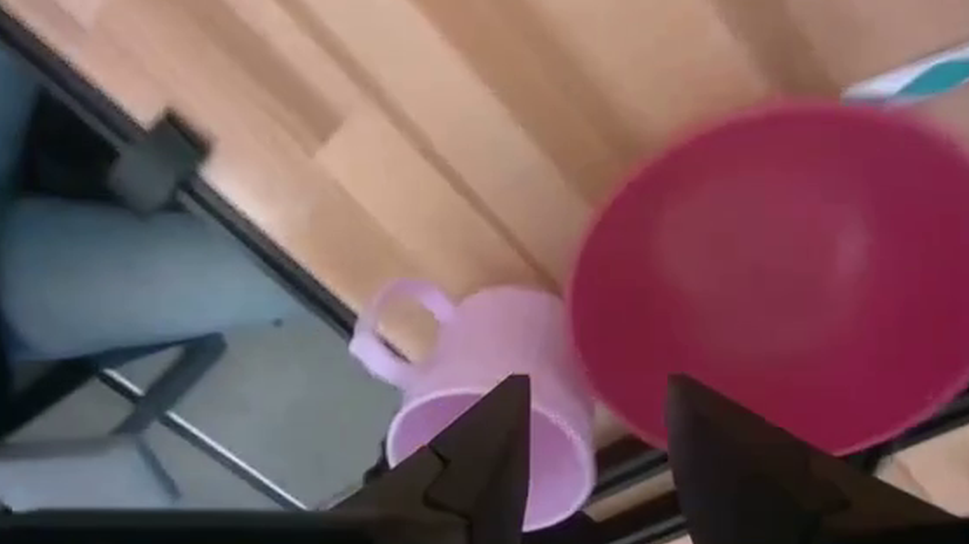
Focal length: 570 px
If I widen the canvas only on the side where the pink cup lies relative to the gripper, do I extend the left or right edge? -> left
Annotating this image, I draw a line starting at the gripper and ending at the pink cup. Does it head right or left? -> left
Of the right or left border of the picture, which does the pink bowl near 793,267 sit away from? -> left
